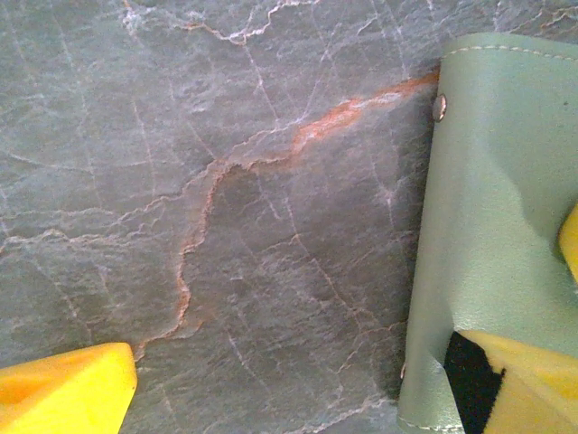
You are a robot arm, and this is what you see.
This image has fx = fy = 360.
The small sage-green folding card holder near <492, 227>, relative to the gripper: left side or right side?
right

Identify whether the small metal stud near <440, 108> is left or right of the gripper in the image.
right

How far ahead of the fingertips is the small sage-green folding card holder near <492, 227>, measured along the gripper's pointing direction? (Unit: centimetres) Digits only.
1.3

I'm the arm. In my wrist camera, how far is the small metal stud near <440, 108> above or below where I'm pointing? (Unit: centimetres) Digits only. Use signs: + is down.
-5.8

